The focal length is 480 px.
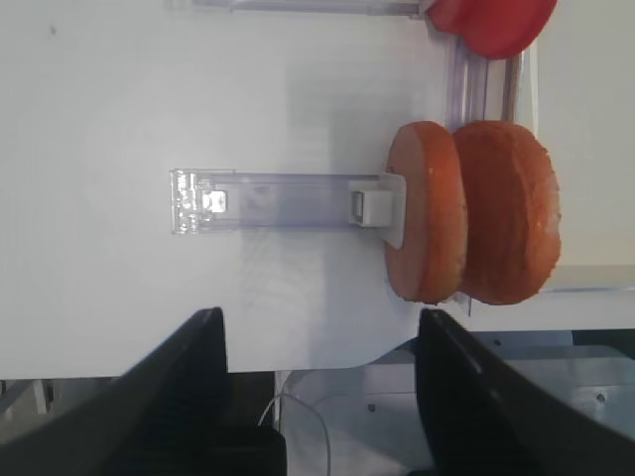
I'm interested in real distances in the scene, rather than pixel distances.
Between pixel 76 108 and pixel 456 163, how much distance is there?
8.41 inches

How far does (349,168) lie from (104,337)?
0.605 ft

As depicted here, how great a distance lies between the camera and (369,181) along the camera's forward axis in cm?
30.3

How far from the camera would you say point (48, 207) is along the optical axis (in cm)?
28.7

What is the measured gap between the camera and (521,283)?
22.4 cm

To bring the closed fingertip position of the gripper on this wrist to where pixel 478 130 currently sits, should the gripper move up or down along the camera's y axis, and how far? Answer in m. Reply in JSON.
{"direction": "up", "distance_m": 0.071}

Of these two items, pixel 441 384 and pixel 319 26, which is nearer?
pixel 441 384

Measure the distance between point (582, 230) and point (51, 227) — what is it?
0.335m

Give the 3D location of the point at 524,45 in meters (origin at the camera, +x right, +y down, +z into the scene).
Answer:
(0.100, -0.084, 0.239)

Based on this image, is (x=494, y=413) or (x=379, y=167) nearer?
(x=494, y=413)

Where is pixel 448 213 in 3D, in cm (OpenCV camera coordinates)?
(5.6, -0.1, 20.8)

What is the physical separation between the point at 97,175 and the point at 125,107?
0.043 m

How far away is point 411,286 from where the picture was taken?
9.24 inches

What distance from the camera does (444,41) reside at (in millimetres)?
298

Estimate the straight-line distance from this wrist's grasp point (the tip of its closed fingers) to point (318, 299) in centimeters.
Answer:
19.4

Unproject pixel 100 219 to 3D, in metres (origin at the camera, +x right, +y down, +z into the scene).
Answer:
(-0.130, 0.002, 0.291)

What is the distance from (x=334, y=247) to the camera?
1.013ft

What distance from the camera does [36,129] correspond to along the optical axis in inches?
11.03

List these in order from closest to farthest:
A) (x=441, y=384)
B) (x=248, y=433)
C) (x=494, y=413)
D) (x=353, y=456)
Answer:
(x=494, y=413) < (x=441, y=384) < (x=248, y=433) < (x=353, y=456)

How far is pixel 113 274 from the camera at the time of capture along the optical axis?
29.7 centimetres

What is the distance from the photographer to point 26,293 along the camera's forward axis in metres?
0.294

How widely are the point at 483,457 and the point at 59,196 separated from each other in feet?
0.916

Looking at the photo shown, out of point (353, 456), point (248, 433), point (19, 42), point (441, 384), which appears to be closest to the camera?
point (441, 384)

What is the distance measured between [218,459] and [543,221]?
0.244 metres

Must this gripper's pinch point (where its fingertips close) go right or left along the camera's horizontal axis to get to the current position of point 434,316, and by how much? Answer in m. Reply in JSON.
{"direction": "right", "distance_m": 0.025}

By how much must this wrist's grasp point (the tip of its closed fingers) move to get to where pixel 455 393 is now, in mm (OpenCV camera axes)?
(25, 6, -29)

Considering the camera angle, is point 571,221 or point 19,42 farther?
point 571,221
